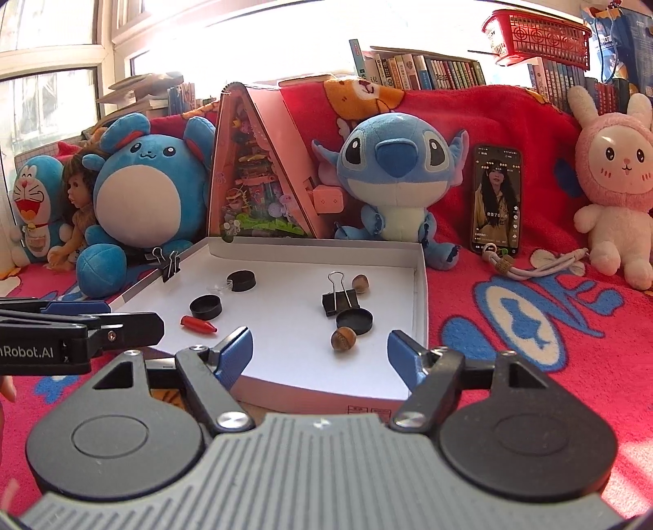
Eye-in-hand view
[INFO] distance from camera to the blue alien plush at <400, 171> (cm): 32.5
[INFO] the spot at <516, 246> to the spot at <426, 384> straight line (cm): 39.8
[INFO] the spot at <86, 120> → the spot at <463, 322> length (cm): 104.3
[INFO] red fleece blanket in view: yes
